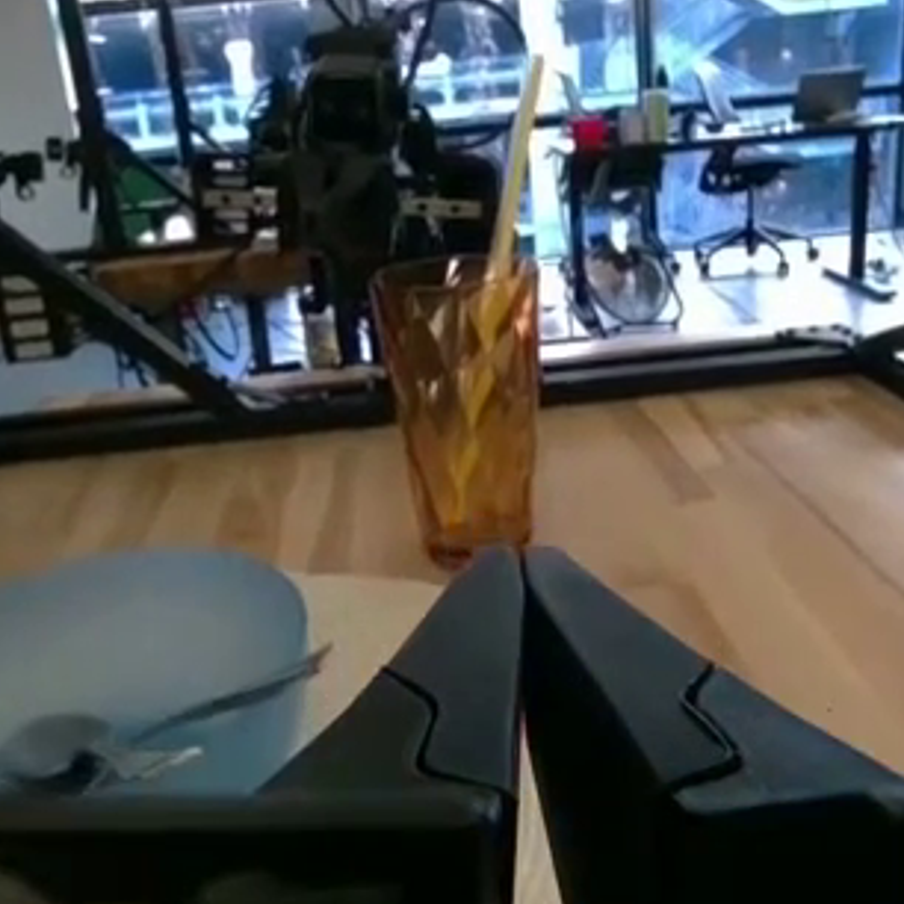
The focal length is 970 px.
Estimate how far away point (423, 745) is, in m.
0.063
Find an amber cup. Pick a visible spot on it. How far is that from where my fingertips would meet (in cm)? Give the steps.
Where the fingertips would meet: pixel (536, 600), depth: about 10.9 cm
Amber cup: pixel (459, 311), depth: about 46.8 cm
Ahead = object depth - fingertip depth = 46.8 - 10.9 = 35.9 cm
Right of the fingertips: about -0.3 cm
Down from the fingertips: about -7.9 cm
Total distance = sqrt(ahead^2 + right^2 + down^2) = sqrt(35.9^2 + (-0.3)^2 + (-7.9)^2) = 36.8 cm
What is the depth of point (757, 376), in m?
0.771
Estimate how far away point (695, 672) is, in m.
0.075
